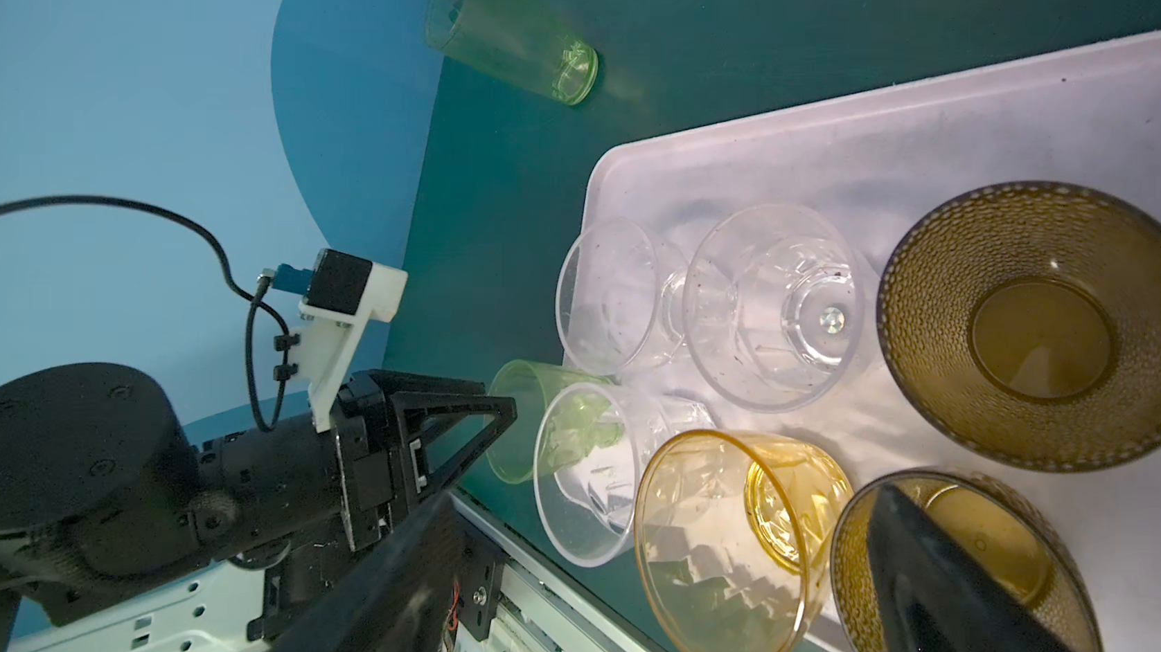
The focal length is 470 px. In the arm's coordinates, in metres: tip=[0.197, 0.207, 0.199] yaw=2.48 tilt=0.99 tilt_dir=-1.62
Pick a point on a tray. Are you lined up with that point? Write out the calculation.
Tray: pixel (1159, 118)
Where the gripper would land if it went straight down: (901, 458)
Error right in the image ~ 0.117 m
Error up in the image ~ 0.130 m
Image right, in the arm's axes = (cos(yaw), sin(yaw)) = (cos(2.48), sin(2.48)) = (-0.789, 0.614)
Image up, in the arm's axes = (-sin(yaw), cos(yaw)) = (-0.614, -0.789)
Move = error right * image right + error up * image up = 0.117 * (-0.789, 0.614) + 0.130 * (-0.614, -0.789) = (-0.172, -0.031) m
Goal = tip + move = (0.197, 0.207) + (-0.172, -0.031) = (0.025, 0.176) m
Length of the move = sqrt((-0.172)**2 + (-0.031)**2) = 0.175 m
Lined up (within 0.02 m)? 0.175 >= 0.02, so no
